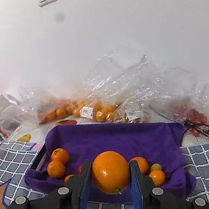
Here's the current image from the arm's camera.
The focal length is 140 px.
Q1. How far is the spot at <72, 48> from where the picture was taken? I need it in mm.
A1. Somewhere near 516 mm.

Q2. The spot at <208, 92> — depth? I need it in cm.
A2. It's about 40.0 cm away.

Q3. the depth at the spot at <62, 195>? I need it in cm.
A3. Estimated at 6.5 cm.

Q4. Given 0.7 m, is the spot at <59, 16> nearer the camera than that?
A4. Yes

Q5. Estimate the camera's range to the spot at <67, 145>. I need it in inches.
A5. Around 15.2 in.

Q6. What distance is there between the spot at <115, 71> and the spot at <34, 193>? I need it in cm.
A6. Around 41.5 cm.

